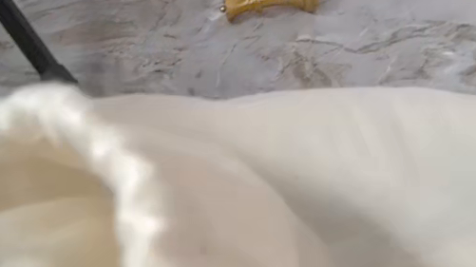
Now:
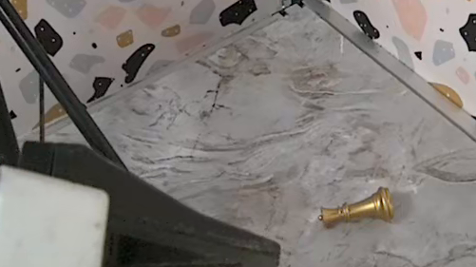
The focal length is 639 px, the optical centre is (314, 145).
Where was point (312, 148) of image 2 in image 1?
out of view
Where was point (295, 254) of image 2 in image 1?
[188, 49]
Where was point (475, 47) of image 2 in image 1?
out of view
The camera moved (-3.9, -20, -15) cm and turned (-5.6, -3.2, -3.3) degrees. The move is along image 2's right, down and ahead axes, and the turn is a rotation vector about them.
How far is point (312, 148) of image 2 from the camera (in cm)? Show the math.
Same point in image 1: out of view, so can't triangulate
Depth ≈ 66.5 cm
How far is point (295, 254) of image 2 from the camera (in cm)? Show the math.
Same point in image 1: (188, 49)
Lens distortion: small, but non-square pixels can throw off triangulation
Depth ≈ 58.0 cm
